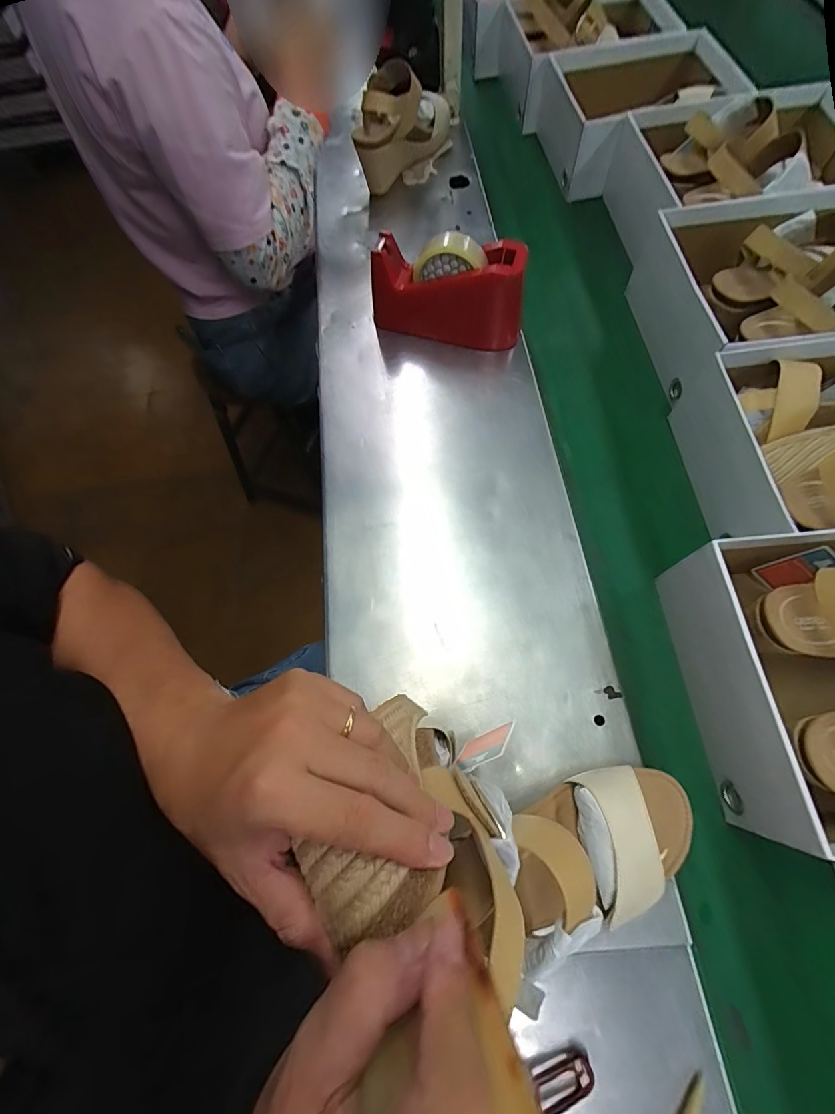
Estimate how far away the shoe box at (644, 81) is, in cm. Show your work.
Opposite edges: (545, 155), (713, 36)
Physical size ≈ 35.5 cm
Apparent size = √((713 - 545)² + (155 - 36)²) = 206 px
Focal length ≈ 420 px
Depth = focal length · physical size / apparent size = 420 · 35.5 / 206 = 72.4 cm
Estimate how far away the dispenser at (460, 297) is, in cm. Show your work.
Opposite edges: (371, 291), (523, 291)
Physical size ≈ 20.4 cm
Apparent size = 523 - 371 = 152 px
Depth = focal length · physical size / apparent size = 420 · 20.4 / 152 = 56.4 cm
